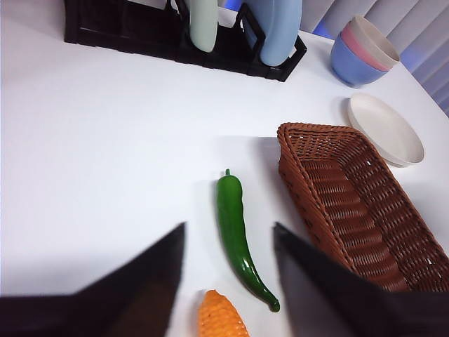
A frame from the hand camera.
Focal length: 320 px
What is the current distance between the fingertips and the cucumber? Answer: About 223 mm straight-line.
